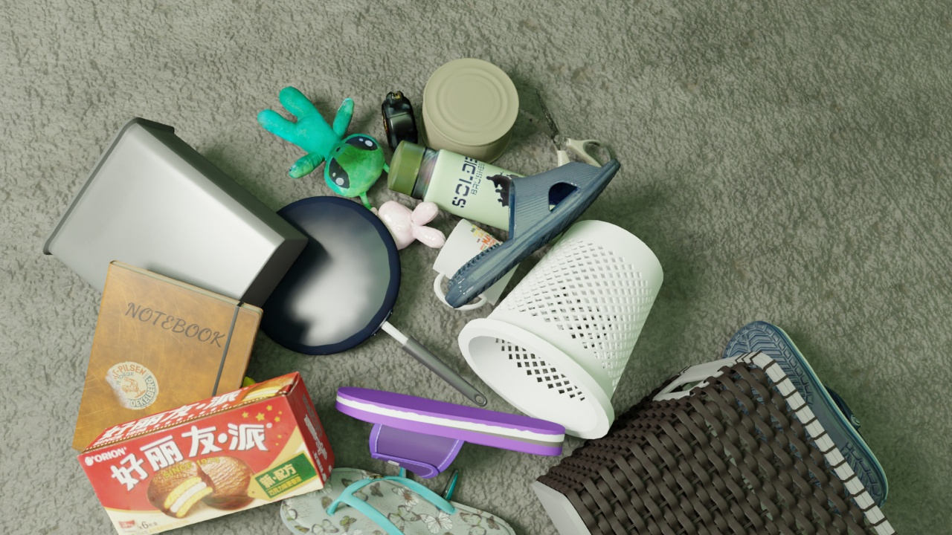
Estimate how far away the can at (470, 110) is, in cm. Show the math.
Edge pixels: (470, 57), (470, 157)
Real span: about 13.3 cm
Span in pixels = 157 - 57 = 100 px
Focal length: about 680 px
Depth = focal length * real span / span in pixels = 680 * 13.3 / 100 = 90.4 cm
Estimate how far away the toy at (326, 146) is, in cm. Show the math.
Edge pixels: (257, 115), (388, 169)
Real span: about 18.4 cm
Span in pixels = sqrt((388 - 257)^2 + (169 - 115)^2) = 142 px
Depth = focal length * real span / span in pixels = 680 * 18.4 / 142 = 88.1 cm
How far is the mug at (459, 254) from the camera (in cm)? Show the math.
Edge pixels: (487, 232), (444, 304)
Real span: about 10.5 cm
Span in pixels = sqrt((487 - 444)^2 + (304 - 232)^2) = 84 px
Depth = focal length * real span / span in pixels = 680 * 10.5 / 84 = 85.0 cm
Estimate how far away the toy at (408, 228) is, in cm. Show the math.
Edge pixels: (370, 209), (439, 209)
Real span: about 8.7 cm
Span in pixels = 439 - 370 = 69 px
Depth = focal length * real span / span in pixels = 680 * 8.7 / 69 = 85.7 cm
